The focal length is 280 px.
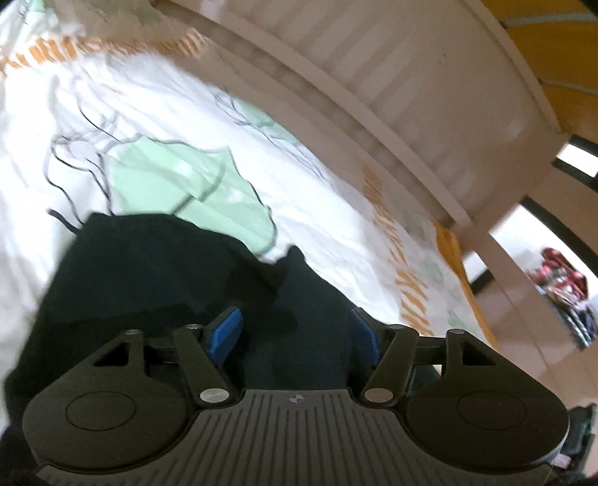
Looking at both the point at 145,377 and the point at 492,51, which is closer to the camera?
the point at 145,377

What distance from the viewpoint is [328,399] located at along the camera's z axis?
6.1 centimetres

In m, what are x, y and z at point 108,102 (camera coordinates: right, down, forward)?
(-0.253, -0.200, 0.275)

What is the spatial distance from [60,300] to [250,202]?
0.274 m

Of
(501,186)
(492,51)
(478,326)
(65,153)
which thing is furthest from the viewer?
(501,186)

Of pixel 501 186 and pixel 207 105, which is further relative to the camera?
pixel 501 186

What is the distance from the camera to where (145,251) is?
0.551 feet

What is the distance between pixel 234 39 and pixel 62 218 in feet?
3.232

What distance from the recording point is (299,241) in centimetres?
36.3

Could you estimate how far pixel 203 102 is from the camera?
0.488 metres

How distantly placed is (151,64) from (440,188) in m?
1.116

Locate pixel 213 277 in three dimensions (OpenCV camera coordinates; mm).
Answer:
(-59, 20, 198)

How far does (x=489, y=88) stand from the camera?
810mm

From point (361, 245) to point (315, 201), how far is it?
11.6 cm

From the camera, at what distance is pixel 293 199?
440mm

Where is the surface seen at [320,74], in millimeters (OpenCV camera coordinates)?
(91, -621, 842)

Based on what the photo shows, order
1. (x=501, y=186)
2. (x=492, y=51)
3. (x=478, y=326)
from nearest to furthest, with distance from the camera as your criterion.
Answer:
(x=478, y=326) → (x=492, y=51) → (x=501, y=186)

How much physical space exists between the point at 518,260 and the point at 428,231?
92.0 centimetres

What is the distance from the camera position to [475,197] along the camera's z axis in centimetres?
108.4

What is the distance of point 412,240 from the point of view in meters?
0.790

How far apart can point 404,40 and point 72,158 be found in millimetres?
1105

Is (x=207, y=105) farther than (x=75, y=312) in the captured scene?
Yes

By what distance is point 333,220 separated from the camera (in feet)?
1.576
